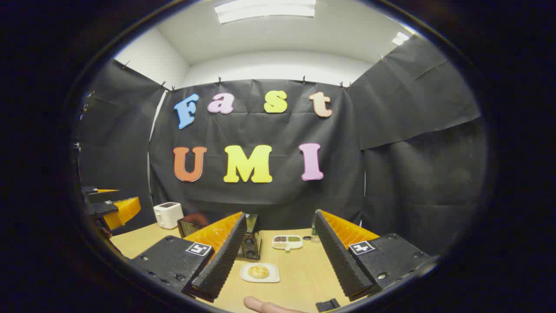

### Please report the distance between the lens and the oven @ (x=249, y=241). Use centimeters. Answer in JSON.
{"estimate_cm": 41.6}

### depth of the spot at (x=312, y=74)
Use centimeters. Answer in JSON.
{"estimate_cm": 118.3}

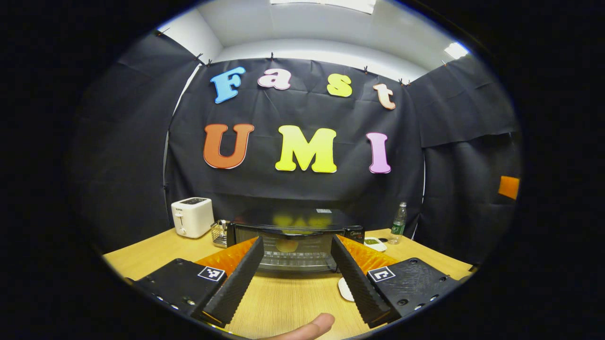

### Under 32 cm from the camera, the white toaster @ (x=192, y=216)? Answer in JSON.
{"estimate": false}

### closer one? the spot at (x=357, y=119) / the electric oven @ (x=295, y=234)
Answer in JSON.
{"estimate": "electric oven @ (x=295, y=234)"}

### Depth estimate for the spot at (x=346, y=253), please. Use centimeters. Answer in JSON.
{"estimate_cm": 10.3}

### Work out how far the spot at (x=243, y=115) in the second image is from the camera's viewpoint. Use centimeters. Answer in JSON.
{"estimate_cm": 78.4}

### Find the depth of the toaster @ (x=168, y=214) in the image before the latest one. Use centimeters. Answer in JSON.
{"estimate_cm": 58.0}

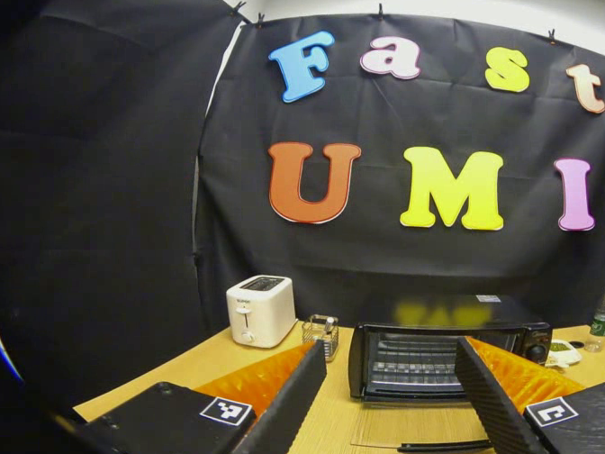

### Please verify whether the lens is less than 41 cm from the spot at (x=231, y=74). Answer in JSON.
{"estimate": false}

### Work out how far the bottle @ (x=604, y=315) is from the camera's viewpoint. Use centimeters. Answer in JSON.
{"estimate_cm": 35.5}

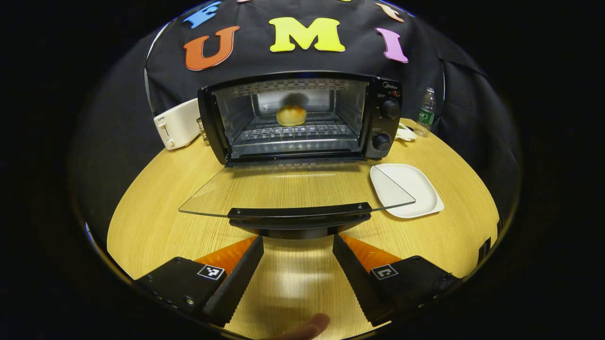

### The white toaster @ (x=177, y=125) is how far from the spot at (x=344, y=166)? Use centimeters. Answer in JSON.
{"estimate_cm": 49.6}

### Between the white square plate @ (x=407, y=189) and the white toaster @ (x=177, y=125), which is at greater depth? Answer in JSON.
{"estimate": "white toaster"}

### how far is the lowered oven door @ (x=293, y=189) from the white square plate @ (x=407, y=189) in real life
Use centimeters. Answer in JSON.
{"estimate_cm": 20.4}

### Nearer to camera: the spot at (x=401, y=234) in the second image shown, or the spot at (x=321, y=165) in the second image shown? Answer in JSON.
{"estimate": "spot at (x=401, y=234) in the second image shown"}

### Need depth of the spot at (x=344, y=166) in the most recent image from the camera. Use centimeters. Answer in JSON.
{"estimate_cm": 28.2}

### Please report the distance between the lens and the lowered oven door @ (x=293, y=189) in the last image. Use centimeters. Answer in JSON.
{"estimate_cm": 24.4}

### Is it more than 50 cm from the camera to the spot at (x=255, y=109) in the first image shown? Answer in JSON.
{"estimate": true}

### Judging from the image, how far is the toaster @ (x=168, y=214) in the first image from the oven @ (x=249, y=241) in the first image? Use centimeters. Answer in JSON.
{"estimate_cm": 60.3}

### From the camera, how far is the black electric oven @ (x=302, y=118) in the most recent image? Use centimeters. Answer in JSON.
{"estimate_cm": 31.0}

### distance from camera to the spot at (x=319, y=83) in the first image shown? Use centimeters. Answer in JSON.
{"estimate_cm": 110.4}

